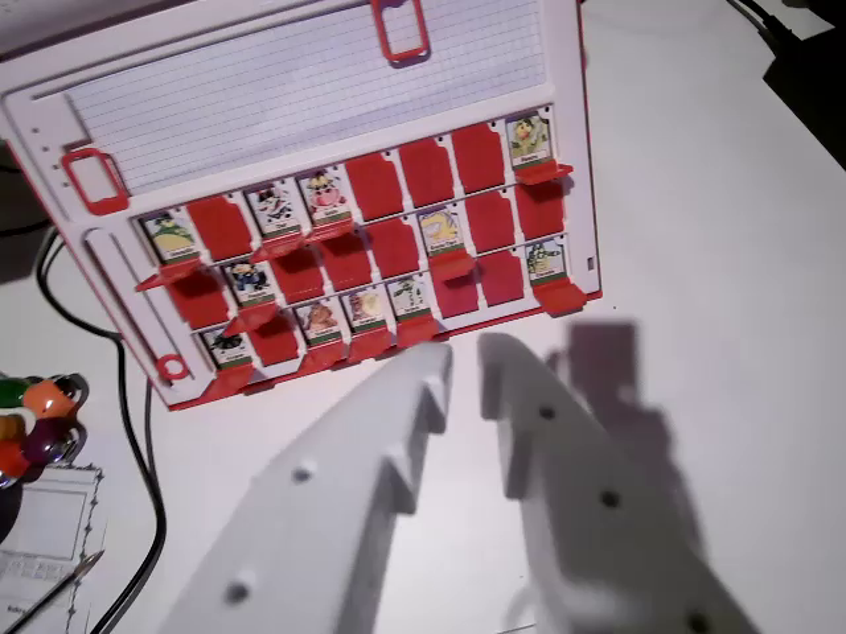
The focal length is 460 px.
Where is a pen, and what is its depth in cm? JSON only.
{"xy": [86, 564], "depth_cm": 29.5}
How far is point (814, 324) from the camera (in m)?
0.301
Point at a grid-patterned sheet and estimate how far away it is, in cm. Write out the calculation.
Location: (278, 91)
Edge pixels: (94, 140), (537, 22)
Size in the image = √((537 − 94)² + (140 − 22)²) = 458 px
Actual size ≈ 24.2 cm
Depth = focal length × actual size ÷ size in the image = 460 × 24.2 ÷ 458 = 24.3 cm
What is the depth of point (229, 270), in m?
0.285
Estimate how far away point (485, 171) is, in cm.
26.9
